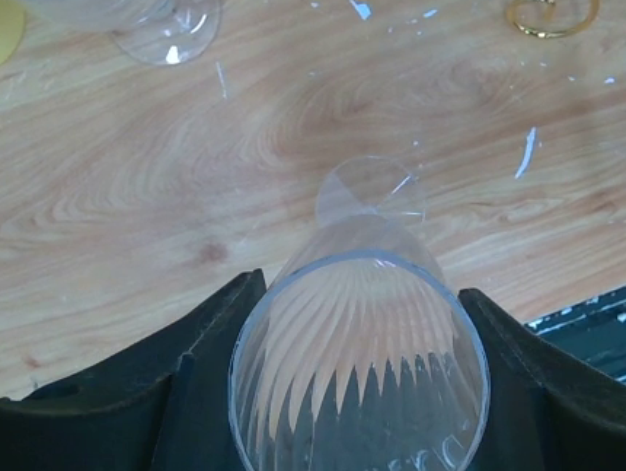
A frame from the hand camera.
Of the two, pixel (x=454, y=350) and pixel (x=217, y=94), the one nearest the camera is pixel (x=454, y=350).
Relative to the camera, pixel (x=425, y=175) sits at a depth of 0.356 m.
The estimated depth of pixel (x=399, y=366) from the camera is 0.136 m.
From the lens, pixel (x=79, y=223) is about 0.355 m away.
